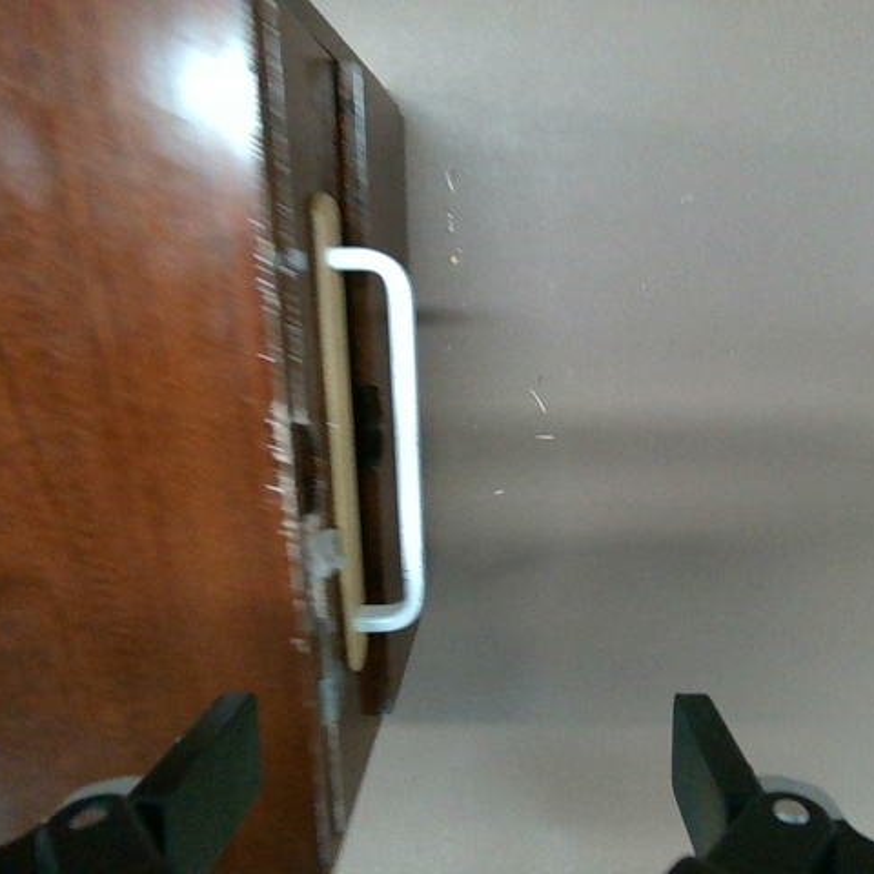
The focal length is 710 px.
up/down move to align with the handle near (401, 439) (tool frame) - 0.053 m up
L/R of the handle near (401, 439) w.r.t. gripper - Left
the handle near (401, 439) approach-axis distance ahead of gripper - 0.134 m
